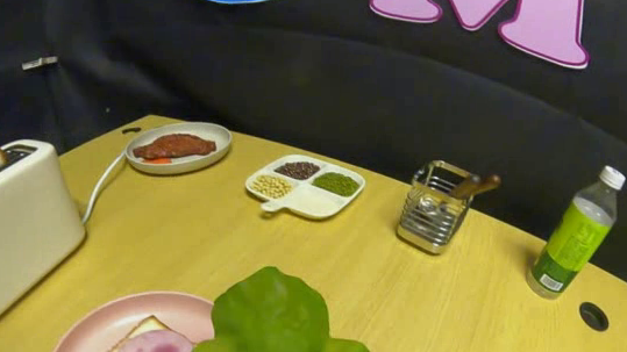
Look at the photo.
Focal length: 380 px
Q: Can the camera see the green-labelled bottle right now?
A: yes
